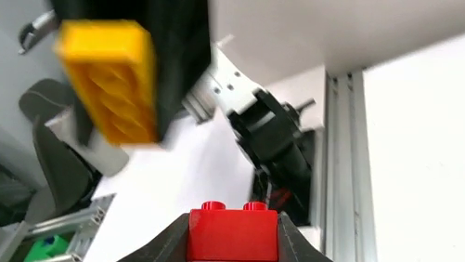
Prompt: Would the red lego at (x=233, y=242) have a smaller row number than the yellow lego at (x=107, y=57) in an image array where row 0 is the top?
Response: no

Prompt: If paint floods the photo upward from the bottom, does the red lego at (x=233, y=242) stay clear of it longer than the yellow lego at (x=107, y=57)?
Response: no

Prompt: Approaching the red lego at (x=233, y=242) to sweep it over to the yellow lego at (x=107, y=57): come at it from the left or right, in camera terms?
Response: right

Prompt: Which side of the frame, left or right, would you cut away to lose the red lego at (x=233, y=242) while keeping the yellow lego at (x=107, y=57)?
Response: right

